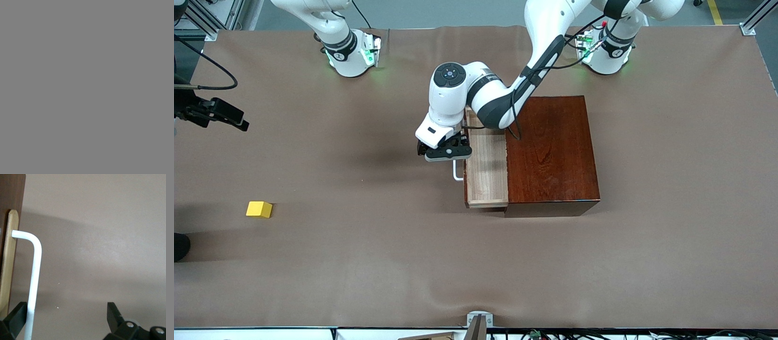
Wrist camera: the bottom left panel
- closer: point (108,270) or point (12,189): point (12,189)
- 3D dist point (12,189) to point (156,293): 15.1 in
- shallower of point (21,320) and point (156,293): point (21,320)
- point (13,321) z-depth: 4.5 in
